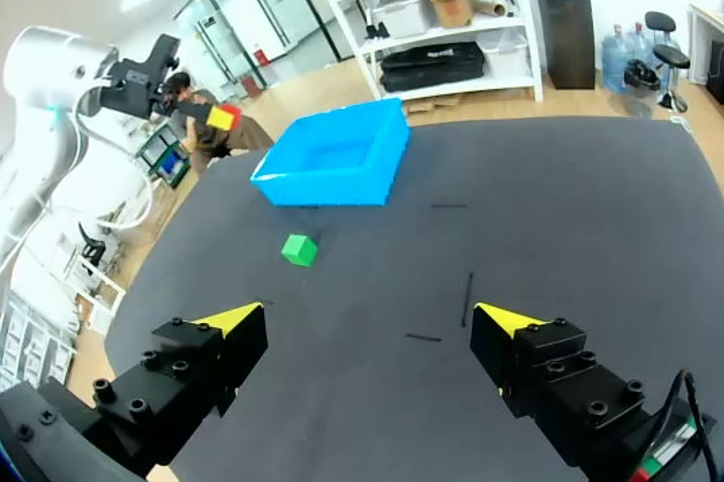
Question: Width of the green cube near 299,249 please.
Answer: roughly 1.8 in

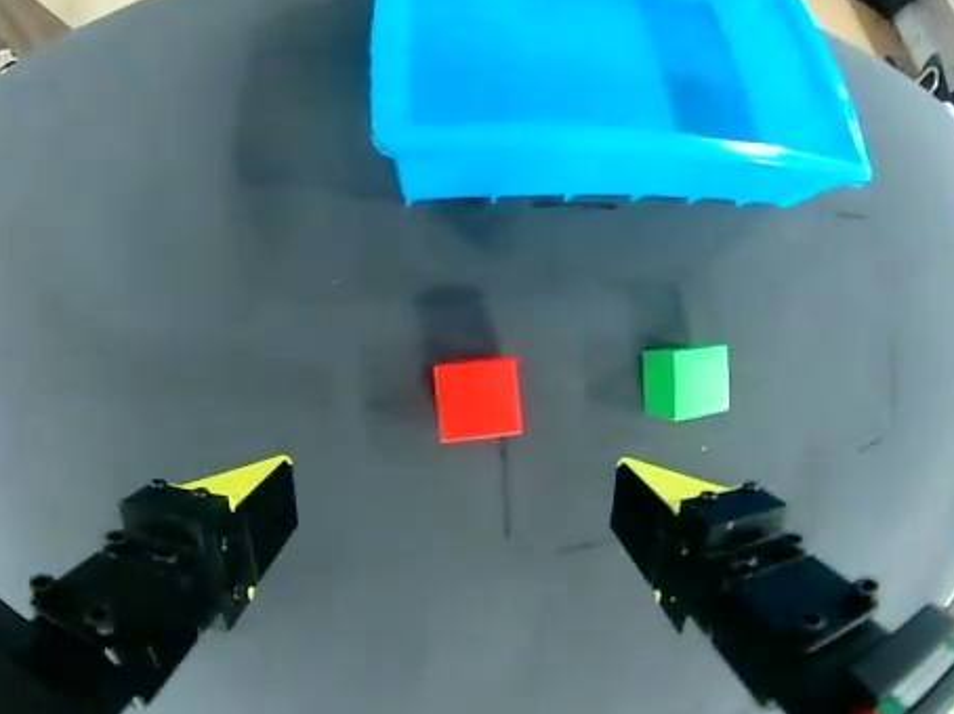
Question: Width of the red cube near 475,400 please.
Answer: roughly 1.2 in

